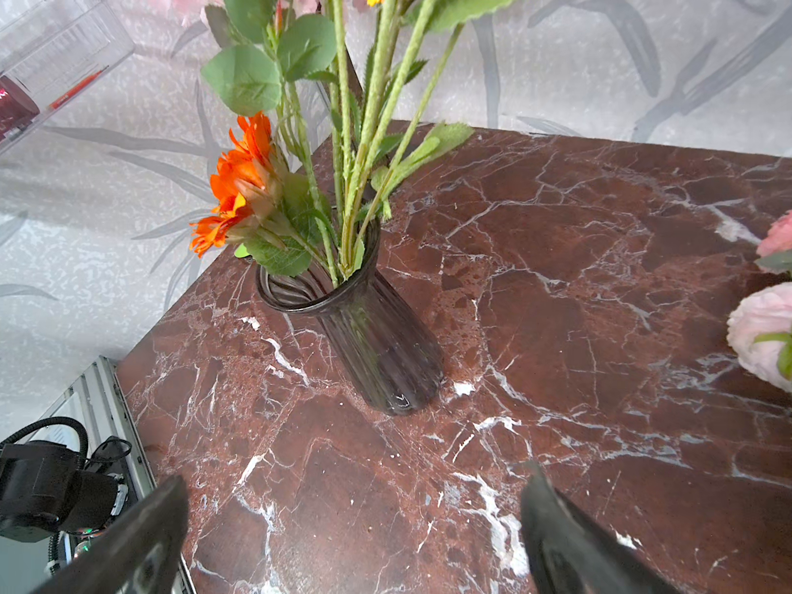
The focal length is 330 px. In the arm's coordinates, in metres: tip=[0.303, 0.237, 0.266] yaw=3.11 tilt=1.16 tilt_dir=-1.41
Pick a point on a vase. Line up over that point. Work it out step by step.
Vase: pixel (374, 306)
Going straight down, the gripper lands at: (477, 546)
Error right in the image: about -0.026 m
Error up in the image: about 0.134 m
Image right, in the arm's axes = (cos(yaw), sin(yaw)) = (cos(3.11), sin(3.11)) = (-1.000, 0.032)
Image up, in the arm's axes = (-sin(yaw), cos(yaw)) = (-0.032, -1.000)
Move = error right * image right + error up * image up = -0.026 * (-1.000, 0.032) + 0.134 * (-0.032, -1.000) = (0.022, -0.135) m
Goal = tip + move = (0.303, 0.237) + (0.022, -0.135) = (0.325, 0.102) m
Distance to move = sqrt(0.022^2 + (-0.135)^2) = 0.137 m
Lined up before moving (within 0.02 m)? 0.137 >= 0.02, so no
